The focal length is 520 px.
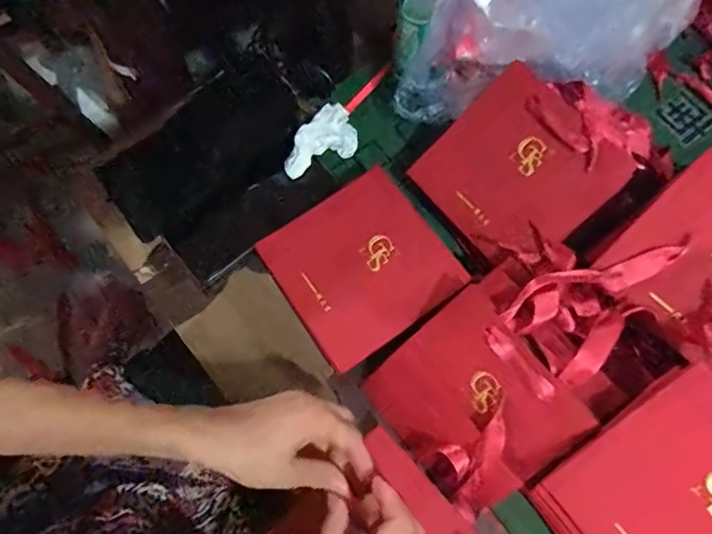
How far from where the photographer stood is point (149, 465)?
1.673 feet

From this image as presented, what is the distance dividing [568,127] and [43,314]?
92.2 cm

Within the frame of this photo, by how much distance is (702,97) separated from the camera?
1.878 feet

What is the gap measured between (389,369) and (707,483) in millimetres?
243

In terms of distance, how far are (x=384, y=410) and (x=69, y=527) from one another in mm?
267

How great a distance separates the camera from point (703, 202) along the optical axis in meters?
0.414

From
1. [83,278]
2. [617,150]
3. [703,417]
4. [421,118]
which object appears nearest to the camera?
[703,417]

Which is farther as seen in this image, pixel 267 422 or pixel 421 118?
pixel 421 118

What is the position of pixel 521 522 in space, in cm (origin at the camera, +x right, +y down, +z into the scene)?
(14.0, 21.5, 44.1)

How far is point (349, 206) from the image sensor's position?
47.8cm

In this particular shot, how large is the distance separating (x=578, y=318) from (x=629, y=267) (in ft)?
0.201

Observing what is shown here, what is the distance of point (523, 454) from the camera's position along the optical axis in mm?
404

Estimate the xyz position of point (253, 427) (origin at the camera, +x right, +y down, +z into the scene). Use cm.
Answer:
(-7.2, 11.3, 37.0)

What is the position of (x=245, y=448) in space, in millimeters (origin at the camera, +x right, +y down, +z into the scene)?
(-77, 127, 366)

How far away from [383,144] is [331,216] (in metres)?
0.133

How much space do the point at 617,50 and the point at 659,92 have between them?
17.3 centimetres

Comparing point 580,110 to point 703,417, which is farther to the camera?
point 580,110

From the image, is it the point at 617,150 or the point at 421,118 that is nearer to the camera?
the point at 617,150

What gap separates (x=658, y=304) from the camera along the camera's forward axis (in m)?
0.424

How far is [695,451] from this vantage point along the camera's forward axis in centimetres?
35.2

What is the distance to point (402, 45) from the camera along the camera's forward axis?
0.507 m

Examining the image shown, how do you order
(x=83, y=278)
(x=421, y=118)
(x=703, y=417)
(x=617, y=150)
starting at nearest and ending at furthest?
(x=703, y=417) → (x=617, y=150) → (x=421, y=118) → (x=83, y=278)

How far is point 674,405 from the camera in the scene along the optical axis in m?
0.359
